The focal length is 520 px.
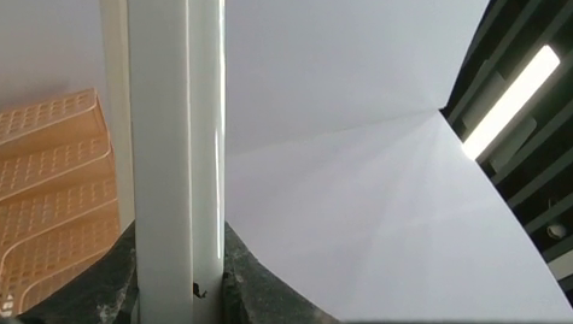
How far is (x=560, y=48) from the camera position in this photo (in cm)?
244.0

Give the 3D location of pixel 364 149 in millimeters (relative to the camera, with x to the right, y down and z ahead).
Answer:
(154, -25, 1117)

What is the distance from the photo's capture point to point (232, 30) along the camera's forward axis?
806 millimetres

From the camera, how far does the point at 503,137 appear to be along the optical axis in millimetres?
2842

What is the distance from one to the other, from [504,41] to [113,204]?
2412 mm

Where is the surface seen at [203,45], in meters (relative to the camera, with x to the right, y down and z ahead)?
(-0.015, -0.021, 0.092)

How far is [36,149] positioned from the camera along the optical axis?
782mm

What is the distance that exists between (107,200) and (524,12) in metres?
2.332

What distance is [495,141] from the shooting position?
2881 mm

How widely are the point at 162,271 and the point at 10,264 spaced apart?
79.0 centimetres

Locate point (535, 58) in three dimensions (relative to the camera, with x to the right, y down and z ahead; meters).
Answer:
(1.079, -0.459, 2.527)

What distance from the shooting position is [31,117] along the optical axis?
2.399ft

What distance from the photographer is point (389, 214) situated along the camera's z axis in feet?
3.385

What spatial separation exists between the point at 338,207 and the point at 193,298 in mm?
953

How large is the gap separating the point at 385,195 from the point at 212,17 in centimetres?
98.6

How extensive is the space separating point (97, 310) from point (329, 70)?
3.045 ft

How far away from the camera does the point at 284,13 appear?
0.817 m

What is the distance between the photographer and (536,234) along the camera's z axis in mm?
2758

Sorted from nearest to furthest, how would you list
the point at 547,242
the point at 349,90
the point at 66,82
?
the point at 66,82, the point at 349,90, the point at 547,242

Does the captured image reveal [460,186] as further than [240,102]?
Yes

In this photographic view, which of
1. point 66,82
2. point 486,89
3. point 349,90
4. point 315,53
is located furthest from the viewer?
point 486,89

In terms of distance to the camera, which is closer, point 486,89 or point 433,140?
point 433,140
